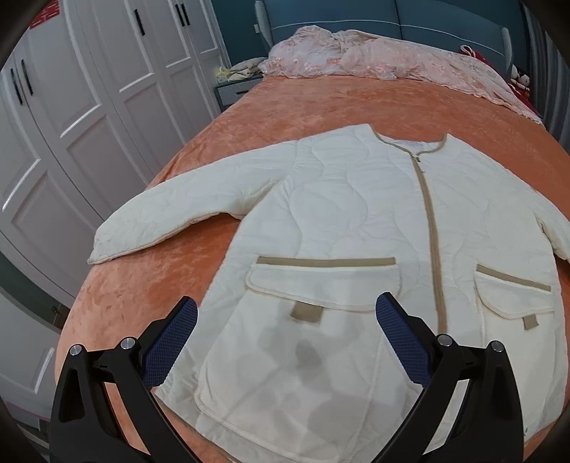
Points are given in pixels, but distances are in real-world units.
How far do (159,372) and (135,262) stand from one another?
0.334 m

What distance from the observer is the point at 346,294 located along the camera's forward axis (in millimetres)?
204

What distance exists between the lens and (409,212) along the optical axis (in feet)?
0.844

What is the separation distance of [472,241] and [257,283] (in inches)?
10.82

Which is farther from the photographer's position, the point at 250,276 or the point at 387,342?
the point at 250,276

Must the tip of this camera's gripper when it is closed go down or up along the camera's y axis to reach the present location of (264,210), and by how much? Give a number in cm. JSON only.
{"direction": "up", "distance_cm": 6.3}

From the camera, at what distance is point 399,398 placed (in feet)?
0.416

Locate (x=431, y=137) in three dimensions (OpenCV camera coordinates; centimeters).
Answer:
(35.0, -22.3, 40.3)

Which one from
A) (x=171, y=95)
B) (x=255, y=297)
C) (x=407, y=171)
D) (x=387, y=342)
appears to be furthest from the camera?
(x=171, y=95)

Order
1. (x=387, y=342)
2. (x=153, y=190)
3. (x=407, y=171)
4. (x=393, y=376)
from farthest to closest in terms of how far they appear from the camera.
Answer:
(x=153, y=190) > (x=407, y=171) > (x=387, y=342) > (x=393, y=376)

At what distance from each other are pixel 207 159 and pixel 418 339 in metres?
0.537

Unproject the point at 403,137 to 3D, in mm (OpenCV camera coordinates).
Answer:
(270, -214, 417)

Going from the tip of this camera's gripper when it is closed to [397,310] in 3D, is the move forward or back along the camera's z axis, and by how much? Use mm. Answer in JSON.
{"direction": "back", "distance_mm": 45}

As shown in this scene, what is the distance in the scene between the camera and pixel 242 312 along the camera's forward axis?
21.1 centimetres

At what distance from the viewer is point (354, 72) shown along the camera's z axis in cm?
82.7

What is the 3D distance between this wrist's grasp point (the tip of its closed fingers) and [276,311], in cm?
8.7

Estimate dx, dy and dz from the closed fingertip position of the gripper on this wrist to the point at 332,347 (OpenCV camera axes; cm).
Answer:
(4.2, 6.8, 4.1)

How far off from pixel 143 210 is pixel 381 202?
421 mm

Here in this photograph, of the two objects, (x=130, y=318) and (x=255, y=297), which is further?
(x=130, y=318)

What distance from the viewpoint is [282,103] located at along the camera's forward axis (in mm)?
675

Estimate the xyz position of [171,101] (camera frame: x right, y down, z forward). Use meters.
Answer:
(-0.710, -0.813, 1.062)

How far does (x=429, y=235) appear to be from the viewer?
9.05 inches

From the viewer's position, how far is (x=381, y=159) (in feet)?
1.110

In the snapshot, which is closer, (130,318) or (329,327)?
(329,327)

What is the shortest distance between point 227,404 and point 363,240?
0.226 m

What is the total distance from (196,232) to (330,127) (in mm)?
395

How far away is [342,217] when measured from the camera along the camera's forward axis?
27.3 cm
